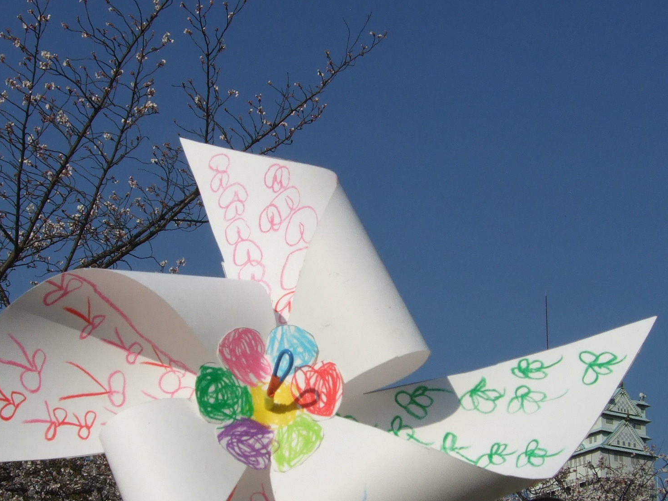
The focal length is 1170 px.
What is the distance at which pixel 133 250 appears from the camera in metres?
7.53

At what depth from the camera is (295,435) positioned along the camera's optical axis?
458 cm

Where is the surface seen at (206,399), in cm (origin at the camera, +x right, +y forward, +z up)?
(-50, 454, -58)

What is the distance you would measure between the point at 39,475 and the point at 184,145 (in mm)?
3512

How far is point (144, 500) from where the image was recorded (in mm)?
4132

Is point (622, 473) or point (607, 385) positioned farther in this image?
point (622, 473)

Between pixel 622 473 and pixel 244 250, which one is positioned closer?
pixel 244 250

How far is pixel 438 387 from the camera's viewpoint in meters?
4.77

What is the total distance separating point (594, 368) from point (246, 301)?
1396 millimetres

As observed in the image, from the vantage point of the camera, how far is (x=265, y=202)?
5123 millimetres

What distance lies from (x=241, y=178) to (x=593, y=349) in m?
1.70

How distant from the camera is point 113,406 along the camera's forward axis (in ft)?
15.0

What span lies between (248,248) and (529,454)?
1515 millimetres

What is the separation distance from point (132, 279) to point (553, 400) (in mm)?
1673

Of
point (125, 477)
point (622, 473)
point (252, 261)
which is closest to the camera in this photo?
point (125, 477)

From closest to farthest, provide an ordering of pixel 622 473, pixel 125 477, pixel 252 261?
pixel 125 477, pixel 252 261, pixel 622 473

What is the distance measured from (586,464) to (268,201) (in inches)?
538

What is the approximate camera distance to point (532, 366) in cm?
465

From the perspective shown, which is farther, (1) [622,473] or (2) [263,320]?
(1) [622,473]

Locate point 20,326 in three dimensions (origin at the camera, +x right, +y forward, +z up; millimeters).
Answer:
(-1206, 4464, -291)

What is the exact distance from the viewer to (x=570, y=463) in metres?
17.9

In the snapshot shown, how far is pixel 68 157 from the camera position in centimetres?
734

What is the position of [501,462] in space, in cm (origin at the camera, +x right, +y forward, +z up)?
(62, 434, -78)
